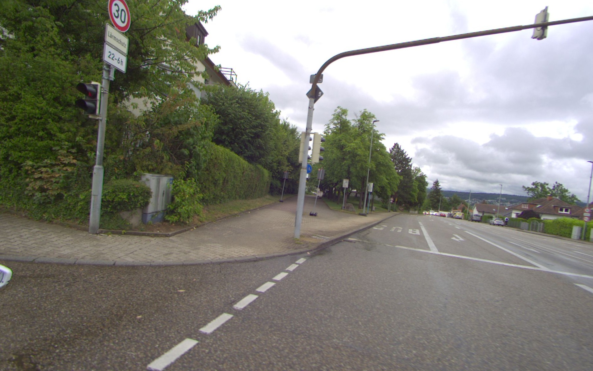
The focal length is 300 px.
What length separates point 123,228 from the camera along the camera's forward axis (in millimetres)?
6284

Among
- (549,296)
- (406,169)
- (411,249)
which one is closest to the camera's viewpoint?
(549,296)

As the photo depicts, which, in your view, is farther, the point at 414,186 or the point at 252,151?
the point at 414,186

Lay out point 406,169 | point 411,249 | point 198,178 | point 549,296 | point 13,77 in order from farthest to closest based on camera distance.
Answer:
point 406,169 → point 411,249 → point 198,178 → point 13,77 → point 549,296

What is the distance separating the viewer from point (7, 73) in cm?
635

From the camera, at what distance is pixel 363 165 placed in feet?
91.7

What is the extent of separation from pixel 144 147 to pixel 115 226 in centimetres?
242

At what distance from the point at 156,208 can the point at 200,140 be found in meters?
2.62

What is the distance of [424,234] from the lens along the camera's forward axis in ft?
59.2

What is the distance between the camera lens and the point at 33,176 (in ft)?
21.3

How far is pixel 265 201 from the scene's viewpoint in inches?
995

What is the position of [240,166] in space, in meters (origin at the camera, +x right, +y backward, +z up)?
(-2.90, -15.29, 1.30)

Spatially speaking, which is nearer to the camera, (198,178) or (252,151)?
(198,178)

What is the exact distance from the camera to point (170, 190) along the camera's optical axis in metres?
7.47

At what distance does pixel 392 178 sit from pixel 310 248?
147ft

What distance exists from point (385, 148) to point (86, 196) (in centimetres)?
2724

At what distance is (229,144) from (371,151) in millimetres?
15672

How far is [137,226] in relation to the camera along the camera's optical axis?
6.57m

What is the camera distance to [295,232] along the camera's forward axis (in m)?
10.7

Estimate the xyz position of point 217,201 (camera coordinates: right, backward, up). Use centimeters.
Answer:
(-345, -1313, -31)

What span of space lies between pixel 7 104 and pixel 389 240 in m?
12.5

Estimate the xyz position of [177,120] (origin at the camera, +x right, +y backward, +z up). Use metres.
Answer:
(-3.42, -8.67, 2.00)

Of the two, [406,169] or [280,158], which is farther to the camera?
[406,169]
